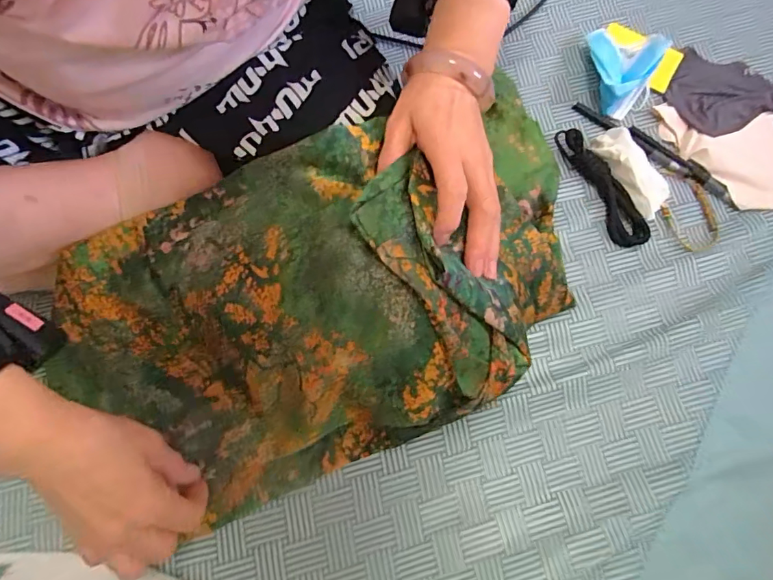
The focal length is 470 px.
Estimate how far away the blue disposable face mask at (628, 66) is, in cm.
51.4
